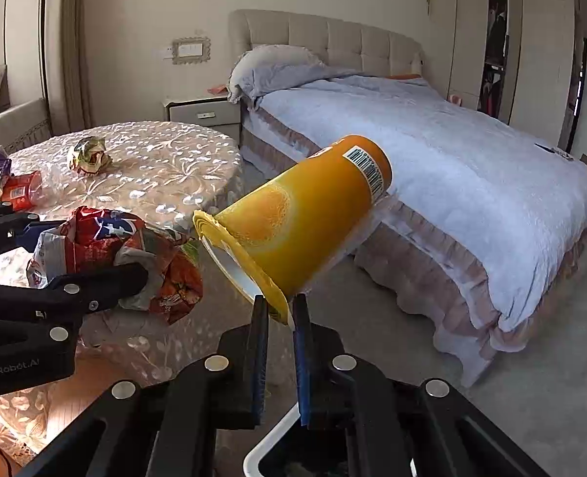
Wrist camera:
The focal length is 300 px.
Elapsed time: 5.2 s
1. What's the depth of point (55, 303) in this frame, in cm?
8.2 cm
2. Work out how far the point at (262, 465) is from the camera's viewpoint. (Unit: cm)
30.8 cm
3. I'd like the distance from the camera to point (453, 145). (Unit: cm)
81.2 cm
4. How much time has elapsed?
The elapsed time is 5.2 seconds.
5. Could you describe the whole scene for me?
This looks like a bedroom with a large bed covered in pale bedding with a ruffled skirt, and a small bedside cabinet next to it. On the left is a table with a shiny patterned cloth and some crinkly wrapped items, one of them held by another black gripper. In the foreground, black gripper fingers hold a yellow-orange container above a white-rimmed opening.
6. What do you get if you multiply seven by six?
Seven multiplied by six is 42.
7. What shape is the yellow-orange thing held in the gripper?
Roughly cylindrical, like a cup
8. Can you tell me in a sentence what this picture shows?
A black robotic gripper is holding up a yellow-orange container in a bedroom, with a bed and a cloth-covered table nearby.
